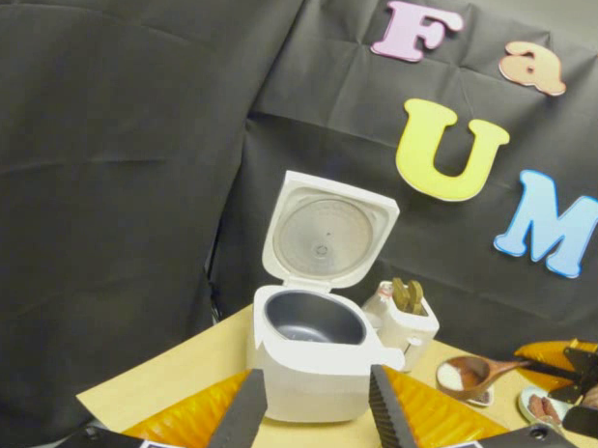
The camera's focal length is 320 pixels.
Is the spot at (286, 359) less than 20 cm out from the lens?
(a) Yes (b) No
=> (b) No
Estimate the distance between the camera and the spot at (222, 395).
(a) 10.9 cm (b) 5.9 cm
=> (a) 10.9 cm
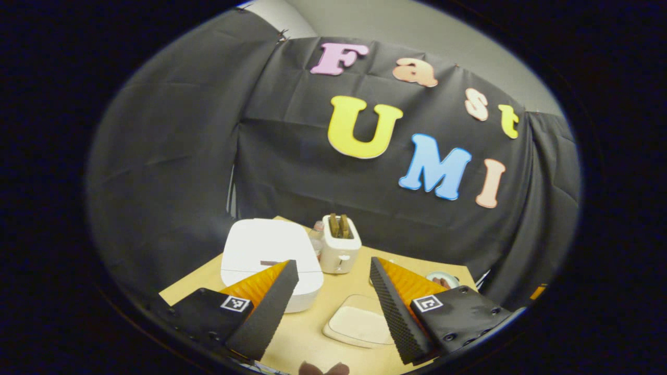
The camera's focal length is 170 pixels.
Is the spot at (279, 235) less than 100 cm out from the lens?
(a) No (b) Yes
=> (b) Yes
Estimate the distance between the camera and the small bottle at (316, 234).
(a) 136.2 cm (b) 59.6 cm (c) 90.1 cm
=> (b) 59.6 cm
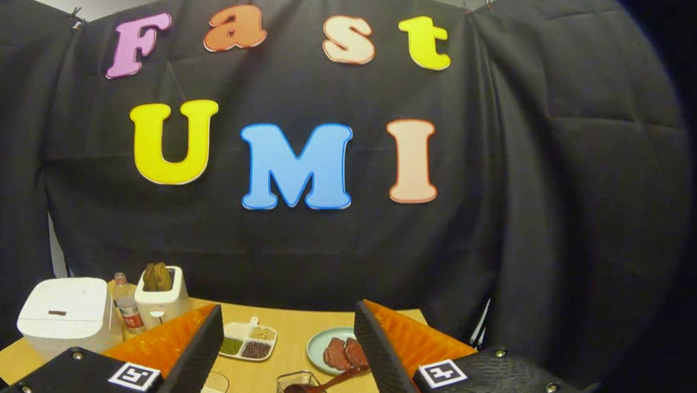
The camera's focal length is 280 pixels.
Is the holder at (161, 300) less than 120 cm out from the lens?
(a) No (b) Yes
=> (b) Yes
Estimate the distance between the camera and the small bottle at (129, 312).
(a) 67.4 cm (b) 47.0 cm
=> (b) 47.0 cm
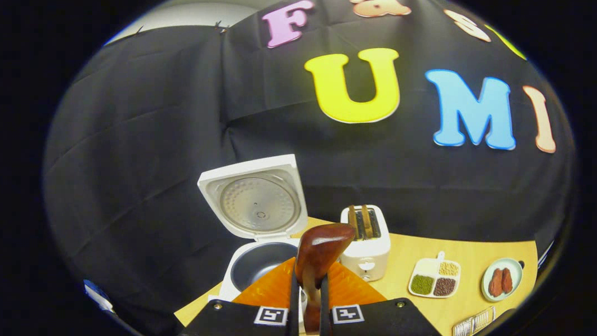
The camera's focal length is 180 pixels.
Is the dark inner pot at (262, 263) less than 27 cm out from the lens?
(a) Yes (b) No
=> (b) No
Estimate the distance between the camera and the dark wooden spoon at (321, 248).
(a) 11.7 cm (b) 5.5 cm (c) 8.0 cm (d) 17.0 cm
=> (c) 8.0 cm
